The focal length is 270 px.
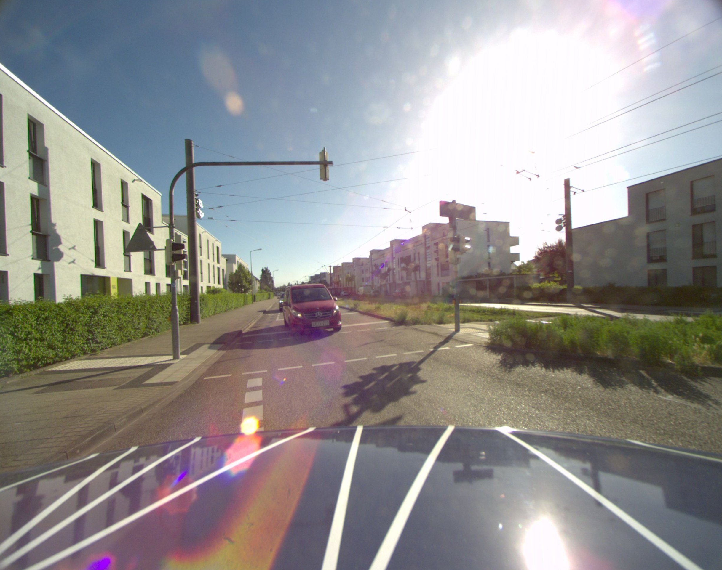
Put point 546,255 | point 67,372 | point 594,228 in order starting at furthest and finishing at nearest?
point 546,255, point 594,228, point 67,372

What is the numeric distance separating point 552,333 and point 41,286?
1702 cm

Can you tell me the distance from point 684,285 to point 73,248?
115ft

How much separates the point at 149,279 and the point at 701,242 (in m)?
36.3

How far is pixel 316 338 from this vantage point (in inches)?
389

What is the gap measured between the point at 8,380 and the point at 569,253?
96.0ft

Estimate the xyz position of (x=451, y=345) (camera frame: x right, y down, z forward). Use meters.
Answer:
(2.52, 1.71, 7.52)

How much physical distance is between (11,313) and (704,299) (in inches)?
1093

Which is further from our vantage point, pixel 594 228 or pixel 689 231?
pixel 594 228

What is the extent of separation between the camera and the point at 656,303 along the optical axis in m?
16.8

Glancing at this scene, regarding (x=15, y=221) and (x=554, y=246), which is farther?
(x=554, y=246)

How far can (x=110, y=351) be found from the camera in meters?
8.22

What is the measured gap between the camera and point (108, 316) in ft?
26.3

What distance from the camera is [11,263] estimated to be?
8830 millimetres

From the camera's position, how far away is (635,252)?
20945mm

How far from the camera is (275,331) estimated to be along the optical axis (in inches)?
485

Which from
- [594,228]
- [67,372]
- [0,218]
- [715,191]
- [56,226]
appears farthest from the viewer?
[594,228]

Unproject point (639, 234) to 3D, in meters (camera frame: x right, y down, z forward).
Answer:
(21.24, -3.85, 20.74)

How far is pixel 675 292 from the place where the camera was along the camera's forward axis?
16.0m

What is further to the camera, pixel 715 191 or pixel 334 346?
pixel 715 191

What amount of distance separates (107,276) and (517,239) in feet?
173

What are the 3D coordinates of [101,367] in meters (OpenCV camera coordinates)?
(-6.32, 2.03, 6.52)

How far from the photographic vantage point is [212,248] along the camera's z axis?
110 feet
